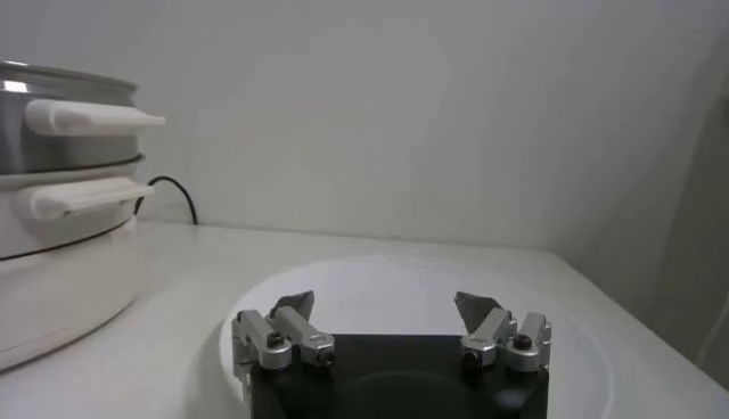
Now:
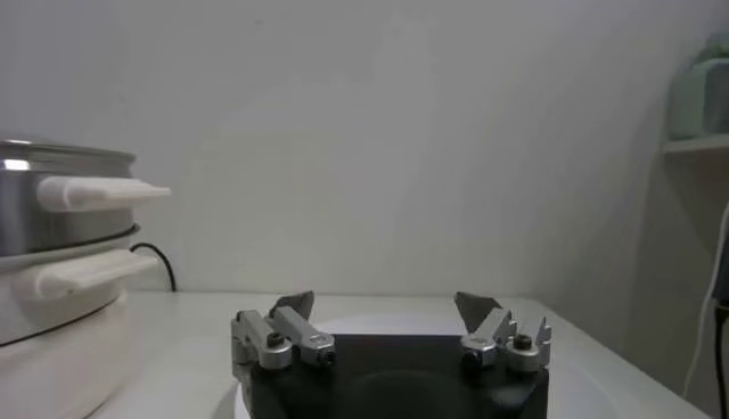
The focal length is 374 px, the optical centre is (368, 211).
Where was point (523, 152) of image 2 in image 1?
[555, 93]
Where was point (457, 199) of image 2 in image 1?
[477, 144]
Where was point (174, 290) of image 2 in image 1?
[195, 223]
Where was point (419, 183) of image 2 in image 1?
[438, 125]
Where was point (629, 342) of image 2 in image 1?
[650, 301]
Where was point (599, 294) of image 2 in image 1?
[624, 250]
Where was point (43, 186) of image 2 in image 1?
[30, 108]
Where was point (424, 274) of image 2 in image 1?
[437, 220]
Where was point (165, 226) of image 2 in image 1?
[184, 160]
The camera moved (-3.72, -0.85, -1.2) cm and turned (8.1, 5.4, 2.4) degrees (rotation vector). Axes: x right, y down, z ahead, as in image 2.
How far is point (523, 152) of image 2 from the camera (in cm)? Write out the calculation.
Same point in image 1: (555, 93)
Lens distortion: small
With the camera's turn undone = (555, 93) rotated by (-8.1, -5.4, -2.4) degrees = (504, 146)
Shift in x = 504 - 523 = -19 px
Pixels from centre = 504 - 368 = 136 px
Depth = (focal length * move right - pixels from centre * move ahead) / shift = (374 * (-3.72) - 136 * (-1.2)) / (-19) = (-1391.28 - (-163.2)) / (-19) = -1228.08 / (-19) = 64.6 cm
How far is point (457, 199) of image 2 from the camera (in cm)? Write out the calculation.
Same point in image 1: (477, 144)
Lens distortion: small
With the camera's turn undone = (477, 144) rotated by (-8.1, -5.4, -2.4) degrees = (437, 195)
Shift in x = 437 - 457 = -20 px
Pixels from centre = 437 - 368 = 69 px
Depth = (focal length * move right - pixels from centre * move ahead) / shift = (374 * (-3.72) - 69 * (-1.2)) / (-20) = (-1391.28 - (-82.8)) / (-20) = -1308.48 / (-20) = 65.4 cm
